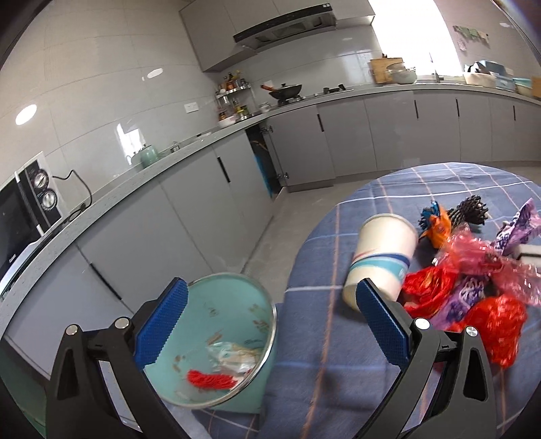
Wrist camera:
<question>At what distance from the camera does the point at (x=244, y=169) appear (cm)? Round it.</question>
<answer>128 centimetres</answer>
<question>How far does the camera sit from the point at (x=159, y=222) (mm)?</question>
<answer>695 millimetres</answer>
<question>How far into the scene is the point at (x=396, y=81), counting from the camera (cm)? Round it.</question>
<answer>119 centimetres</answer>
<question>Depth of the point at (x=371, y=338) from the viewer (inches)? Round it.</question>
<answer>6 inches</answer>
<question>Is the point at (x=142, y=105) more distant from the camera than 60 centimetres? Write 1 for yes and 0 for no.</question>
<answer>1</answer>
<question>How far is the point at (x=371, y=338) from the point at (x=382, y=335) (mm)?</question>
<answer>108 millimetres</answer>
